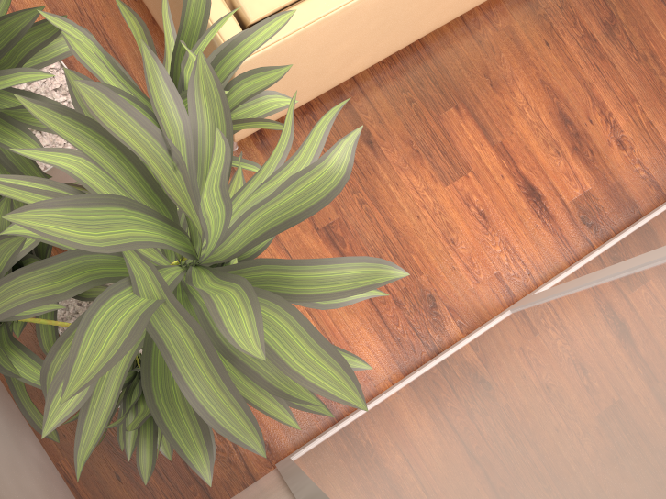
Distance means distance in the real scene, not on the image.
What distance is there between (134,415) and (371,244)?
1476 millimetres

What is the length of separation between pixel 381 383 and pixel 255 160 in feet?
3.01

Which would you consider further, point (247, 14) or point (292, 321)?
point (247, 14)

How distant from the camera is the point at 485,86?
3115 mm

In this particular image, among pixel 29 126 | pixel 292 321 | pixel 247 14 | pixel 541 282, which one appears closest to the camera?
pixel 292 321

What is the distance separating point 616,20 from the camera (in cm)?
324

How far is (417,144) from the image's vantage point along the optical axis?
304 cm

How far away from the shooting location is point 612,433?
866 millimetres

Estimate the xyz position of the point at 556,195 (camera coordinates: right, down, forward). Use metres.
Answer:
(0.85, -0.20, 3.07)

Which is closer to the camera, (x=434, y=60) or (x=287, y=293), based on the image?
(x=287, y=293)

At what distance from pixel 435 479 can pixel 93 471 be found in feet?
6.03

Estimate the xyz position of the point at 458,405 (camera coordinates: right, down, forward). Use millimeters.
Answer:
(258, 323, 1646)

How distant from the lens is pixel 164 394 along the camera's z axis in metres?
1.08

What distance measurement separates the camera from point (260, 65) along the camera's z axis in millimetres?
2253

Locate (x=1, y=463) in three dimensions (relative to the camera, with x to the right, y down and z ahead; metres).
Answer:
(-0.89, 0.57, 2.18)

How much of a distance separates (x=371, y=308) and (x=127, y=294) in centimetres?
192

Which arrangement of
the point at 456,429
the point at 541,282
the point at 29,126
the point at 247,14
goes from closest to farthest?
the point at 456,429 < the point at 29,126 < the point at 247,14 < the point at 541,282

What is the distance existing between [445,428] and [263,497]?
35.6 inches

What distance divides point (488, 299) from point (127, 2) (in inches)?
66.8

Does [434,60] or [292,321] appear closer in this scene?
[292,321]

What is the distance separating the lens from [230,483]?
2.73 meters

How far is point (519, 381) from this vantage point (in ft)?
4.89

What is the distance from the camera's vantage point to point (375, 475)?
148 centimetres
